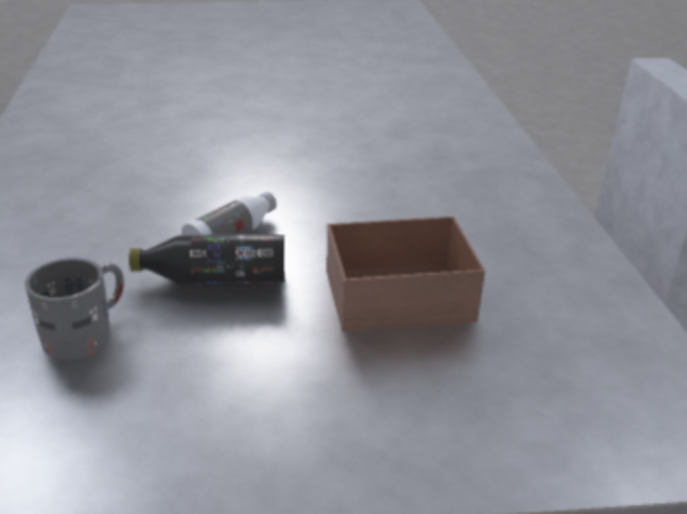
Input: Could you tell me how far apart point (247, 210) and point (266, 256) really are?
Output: 135 millimeters
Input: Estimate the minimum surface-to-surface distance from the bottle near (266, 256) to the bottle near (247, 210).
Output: 9 millimeters
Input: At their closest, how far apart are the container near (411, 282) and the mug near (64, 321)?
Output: 249 millimeters
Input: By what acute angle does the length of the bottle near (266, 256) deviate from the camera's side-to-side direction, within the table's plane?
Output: 4 degrees
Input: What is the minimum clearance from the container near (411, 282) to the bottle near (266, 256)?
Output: 52 millimeters
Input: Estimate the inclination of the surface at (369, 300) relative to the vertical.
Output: 0 degrees
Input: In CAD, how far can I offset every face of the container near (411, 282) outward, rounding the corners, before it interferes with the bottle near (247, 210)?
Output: 132 millimeters
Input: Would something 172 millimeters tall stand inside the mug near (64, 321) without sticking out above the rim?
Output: No
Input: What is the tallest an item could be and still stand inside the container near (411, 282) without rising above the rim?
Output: 70 millimeters
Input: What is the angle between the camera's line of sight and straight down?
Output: 58 degrees
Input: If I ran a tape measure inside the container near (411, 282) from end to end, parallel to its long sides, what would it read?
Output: 158 millimeters
